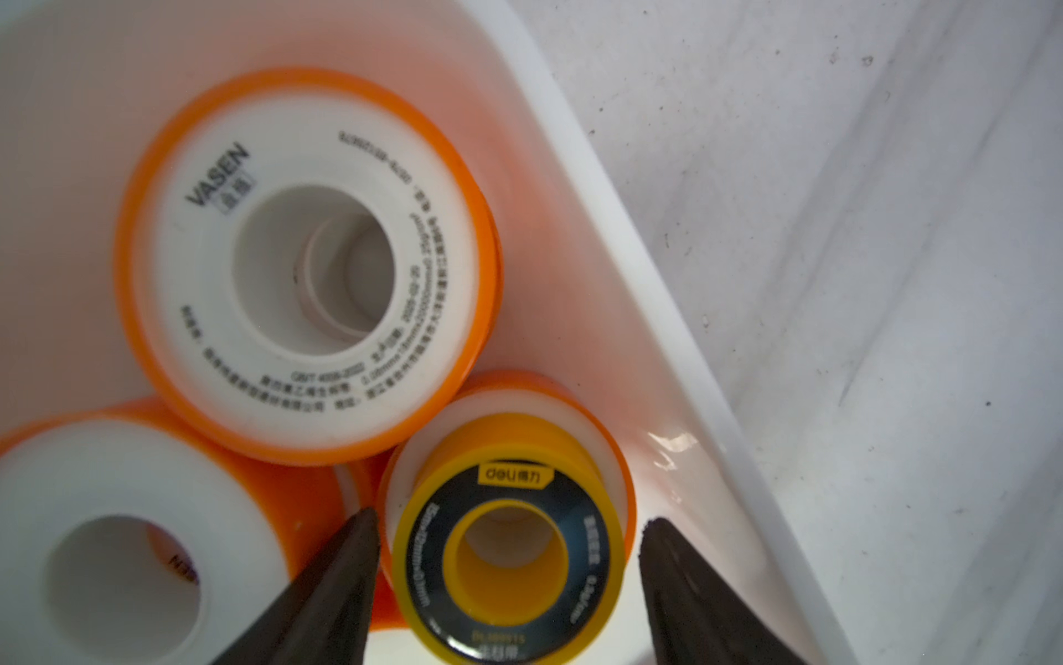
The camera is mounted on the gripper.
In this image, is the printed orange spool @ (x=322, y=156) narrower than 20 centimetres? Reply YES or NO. YES
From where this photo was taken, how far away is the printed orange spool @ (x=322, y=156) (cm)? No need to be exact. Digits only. 7
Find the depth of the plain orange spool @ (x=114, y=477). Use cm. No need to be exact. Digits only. 7
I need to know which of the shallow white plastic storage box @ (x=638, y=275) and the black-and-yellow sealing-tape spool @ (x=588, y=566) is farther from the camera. black-and-yellow sealing-tape spool
